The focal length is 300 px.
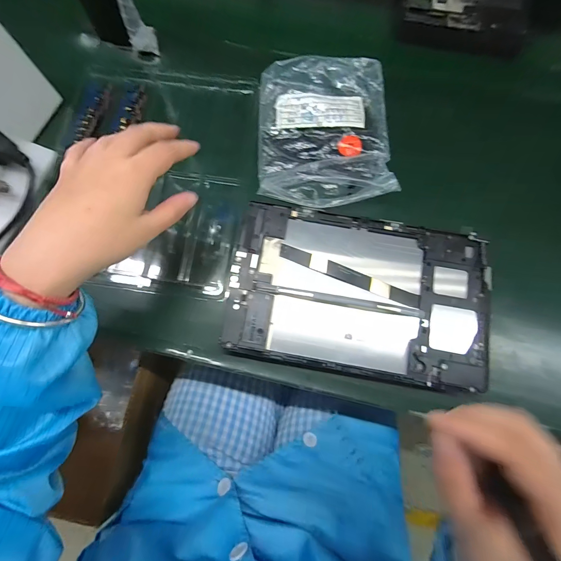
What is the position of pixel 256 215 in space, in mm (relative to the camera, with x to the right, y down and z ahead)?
(-25, -66, 302)

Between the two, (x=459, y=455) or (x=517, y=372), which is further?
(x=517, y=372)

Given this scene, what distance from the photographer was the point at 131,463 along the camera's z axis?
0.460 m

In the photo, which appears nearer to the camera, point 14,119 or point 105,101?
point 14,119

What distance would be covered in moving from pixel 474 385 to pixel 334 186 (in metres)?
0.234

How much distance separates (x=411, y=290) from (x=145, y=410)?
45.5 cm

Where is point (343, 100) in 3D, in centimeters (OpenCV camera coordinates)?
(6.9, -19.9, 33.7)

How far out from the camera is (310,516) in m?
0.374

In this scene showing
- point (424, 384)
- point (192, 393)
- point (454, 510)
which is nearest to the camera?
point (454, 510)

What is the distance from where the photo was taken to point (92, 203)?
0.185 meters

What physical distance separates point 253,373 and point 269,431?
222 millimetres

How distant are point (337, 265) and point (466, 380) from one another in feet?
0.494

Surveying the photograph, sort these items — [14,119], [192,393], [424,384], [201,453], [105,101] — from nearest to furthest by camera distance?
[424,384], [14,119], [105,101], [201,453], [192,393]

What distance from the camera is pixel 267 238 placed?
298 mm

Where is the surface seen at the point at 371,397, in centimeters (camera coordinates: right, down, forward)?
(8.5, 11.0, 28.8)

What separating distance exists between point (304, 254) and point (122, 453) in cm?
41.2

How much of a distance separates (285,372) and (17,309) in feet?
0.715

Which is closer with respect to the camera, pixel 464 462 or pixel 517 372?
pixel 464 462

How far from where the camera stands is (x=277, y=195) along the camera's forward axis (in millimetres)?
324

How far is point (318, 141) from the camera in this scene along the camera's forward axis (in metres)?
0.340

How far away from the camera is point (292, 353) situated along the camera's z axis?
27.7 centimetres

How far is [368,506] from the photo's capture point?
38.4 cm

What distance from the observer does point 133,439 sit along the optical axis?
471 mm
